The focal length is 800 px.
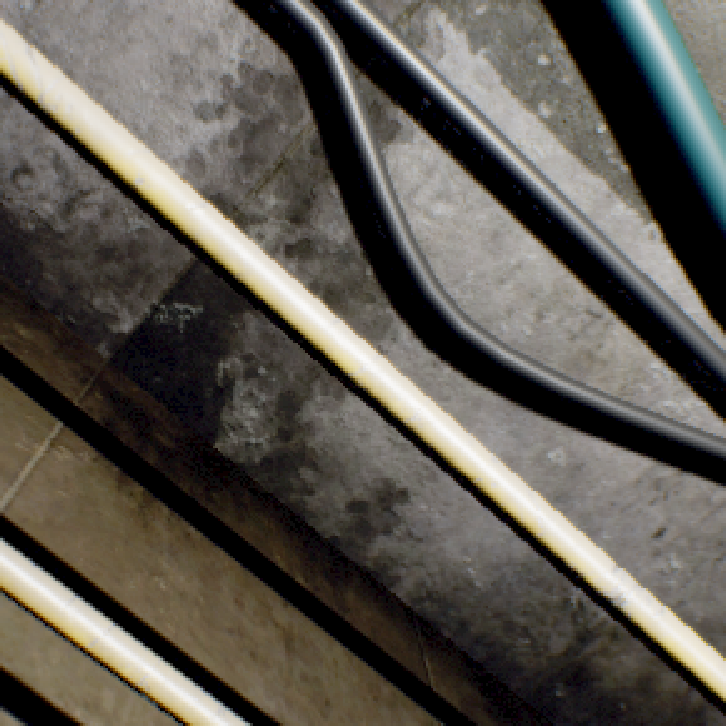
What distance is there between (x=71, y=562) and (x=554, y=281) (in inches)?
58.9

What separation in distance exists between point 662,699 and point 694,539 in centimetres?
59

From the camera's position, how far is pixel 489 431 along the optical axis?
2.43m

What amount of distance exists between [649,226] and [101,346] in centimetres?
154

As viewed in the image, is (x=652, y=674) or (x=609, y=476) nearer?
(x=609, y=476)

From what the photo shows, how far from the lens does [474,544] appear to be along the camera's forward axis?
2544 millimetres

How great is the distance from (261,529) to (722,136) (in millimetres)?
1515

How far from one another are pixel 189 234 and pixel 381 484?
5.77ft

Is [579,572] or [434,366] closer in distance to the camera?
[579,572]

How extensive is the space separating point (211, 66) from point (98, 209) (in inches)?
19.1

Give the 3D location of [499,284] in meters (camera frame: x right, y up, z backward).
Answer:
(0.36, 0.22, -2.29)

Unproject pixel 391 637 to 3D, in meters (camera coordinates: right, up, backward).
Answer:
(0.07, -0.78, -2.30)

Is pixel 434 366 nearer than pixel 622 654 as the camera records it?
Yes

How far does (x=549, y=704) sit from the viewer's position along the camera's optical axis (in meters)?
2.75

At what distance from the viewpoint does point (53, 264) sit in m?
2.16

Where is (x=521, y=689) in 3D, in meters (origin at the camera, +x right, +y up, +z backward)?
(0.50, -1.08, -2.73)

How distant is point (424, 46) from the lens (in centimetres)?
208

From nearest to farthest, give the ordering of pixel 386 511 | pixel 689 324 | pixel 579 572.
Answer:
pixel 579 572, pixel 689 324, pixel 386 511

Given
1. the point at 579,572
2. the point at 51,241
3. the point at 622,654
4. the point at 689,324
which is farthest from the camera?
the point at 622,654

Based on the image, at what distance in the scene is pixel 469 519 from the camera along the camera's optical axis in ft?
8.26

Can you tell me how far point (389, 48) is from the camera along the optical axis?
1.99m

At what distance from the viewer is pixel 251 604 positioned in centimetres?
183

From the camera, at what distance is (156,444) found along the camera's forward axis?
208 centimetres
